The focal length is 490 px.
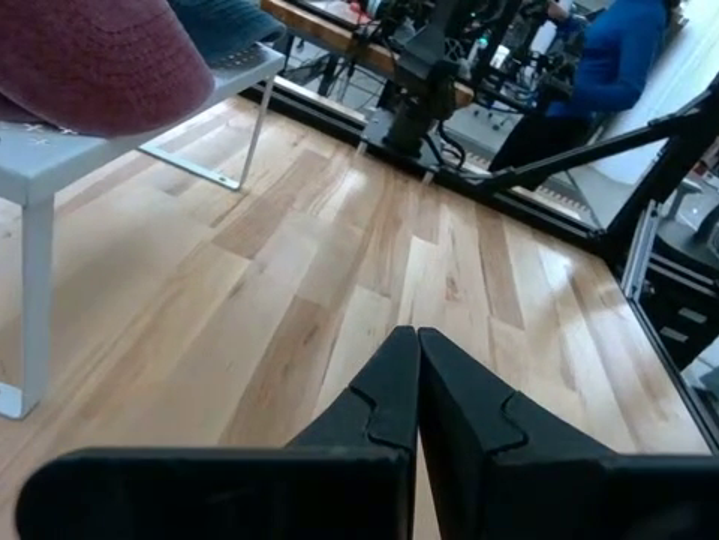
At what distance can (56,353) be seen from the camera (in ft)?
0.89

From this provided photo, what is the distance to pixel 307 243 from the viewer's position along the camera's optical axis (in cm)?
46.4

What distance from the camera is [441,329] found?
434 mm

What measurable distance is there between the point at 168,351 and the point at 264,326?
0.233 ft

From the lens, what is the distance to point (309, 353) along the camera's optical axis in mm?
346

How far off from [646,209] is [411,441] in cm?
79.4

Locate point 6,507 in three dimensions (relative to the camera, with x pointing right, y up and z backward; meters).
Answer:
(-0.148, -0.100, -0.205)

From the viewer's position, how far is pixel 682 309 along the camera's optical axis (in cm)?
78.4

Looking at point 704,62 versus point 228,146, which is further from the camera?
point 704,62

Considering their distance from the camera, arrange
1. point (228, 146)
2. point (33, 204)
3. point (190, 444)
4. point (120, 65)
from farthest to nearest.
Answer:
1. point (228, 146)
2. point (190, 444)
3. point (120, 65)
4. point (33, 204)

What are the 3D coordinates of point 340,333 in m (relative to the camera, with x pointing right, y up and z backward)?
(-0.014, -0.049, -0.376)

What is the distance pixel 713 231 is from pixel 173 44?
9.743ft

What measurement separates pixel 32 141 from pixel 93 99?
28 millimetres

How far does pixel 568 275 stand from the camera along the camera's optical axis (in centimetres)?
65.6

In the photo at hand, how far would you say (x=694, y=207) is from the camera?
2.89m

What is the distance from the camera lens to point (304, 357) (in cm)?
34.0

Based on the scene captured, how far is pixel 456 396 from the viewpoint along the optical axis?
2.85 inches

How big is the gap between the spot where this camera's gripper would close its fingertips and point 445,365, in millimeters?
25

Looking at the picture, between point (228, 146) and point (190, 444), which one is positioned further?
point (228, 146)

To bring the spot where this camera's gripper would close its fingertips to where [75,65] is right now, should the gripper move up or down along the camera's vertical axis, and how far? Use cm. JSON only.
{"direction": "up", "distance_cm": 9.7}

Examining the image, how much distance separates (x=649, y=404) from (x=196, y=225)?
0.46 metres

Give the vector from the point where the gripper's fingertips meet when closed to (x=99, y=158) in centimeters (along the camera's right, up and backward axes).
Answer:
(-11.9, 6.6, -9.1)

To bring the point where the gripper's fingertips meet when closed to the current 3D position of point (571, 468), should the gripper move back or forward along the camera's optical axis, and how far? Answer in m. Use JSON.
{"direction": "back", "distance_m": 0.069}

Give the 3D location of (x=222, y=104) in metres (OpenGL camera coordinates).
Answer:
(-0.189, 0.229, -0.677)

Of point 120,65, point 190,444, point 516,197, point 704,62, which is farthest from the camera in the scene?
point 704,62

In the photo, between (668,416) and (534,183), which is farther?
(534,183)

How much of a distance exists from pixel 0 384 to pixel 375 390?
252 mm
